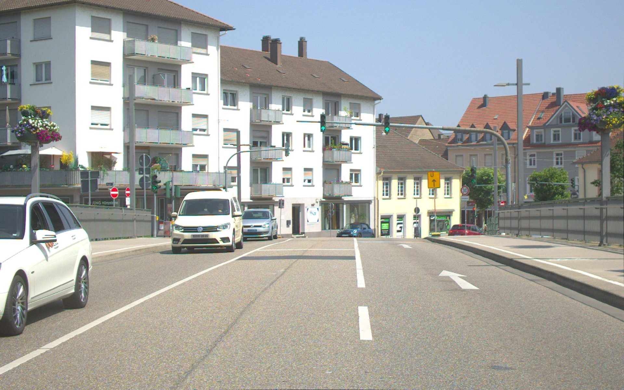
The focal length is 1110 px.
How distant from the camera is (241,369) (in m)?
9.10

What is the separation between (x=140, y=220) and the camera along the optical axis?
47.3 m

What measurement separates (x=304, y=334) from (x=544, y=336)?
7.97ft

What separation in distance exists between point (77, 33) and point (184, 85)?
9.26 m

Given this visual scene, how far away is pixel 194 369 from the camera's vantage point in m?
9.13

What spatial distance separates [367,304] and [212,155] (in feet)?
213

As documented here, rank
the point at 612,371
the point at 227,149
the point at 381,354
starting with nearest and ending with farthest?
the point at 612,371 < the point at 381,354 < the point at 227,149

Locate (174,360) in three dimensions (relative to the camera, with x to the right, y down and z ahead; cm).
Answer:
(-116, 144, 950)

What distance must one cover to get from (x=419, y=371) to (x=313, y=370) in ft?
2.86

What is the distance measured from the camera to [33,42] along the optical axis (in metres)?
72.2

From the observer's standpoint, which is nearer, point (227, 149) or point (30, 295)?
point (30, 295)

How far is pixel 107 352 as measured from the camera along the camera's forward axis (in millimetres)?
10209

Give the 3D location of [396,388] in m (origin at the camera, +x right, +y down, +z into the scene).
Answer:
(0.64, 1.45, 8.24)

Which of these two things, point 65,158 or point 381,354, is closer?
point 381,354

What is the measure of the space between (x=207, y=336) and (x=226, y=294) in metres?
4.75

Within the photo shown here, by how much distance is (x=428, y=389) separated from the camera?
8222 mm

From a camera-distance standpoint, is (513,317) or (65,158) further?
(65,158)

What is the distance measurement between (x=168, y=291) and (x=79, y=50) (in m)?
55.6

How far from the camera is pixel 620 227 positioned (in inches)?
1129

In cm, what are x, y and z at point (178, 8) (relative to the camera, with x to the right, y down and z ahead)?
(-908, -1251, 7702)

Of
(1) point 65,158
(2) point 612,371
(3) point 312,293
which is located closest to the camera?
(2) point 612,371

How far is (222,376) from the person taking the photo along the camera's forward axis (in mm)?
8623

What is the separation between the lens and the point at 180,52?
74.6 m
